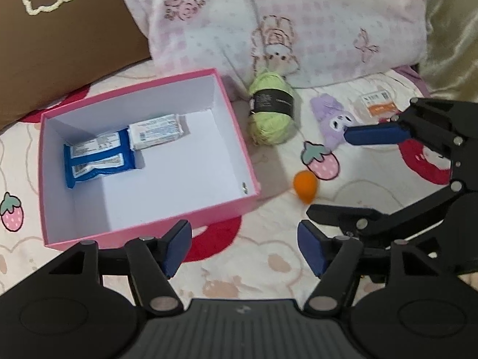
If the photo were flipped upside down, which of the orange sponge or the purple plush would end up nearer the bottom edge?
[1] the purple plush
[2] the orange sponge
1
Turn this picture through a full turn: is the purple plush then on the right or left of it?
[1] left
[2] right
2
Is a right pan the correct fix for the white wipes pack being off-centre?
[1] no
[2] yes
1
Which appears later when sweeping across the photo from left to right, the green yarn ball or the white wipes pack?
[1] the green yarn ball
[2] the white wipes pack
1
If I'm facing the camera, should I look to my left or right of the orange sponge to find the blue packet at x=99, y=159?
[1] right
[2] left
1
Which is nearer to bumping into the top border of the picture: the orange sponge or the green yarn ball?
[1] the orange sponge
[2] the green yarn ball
2
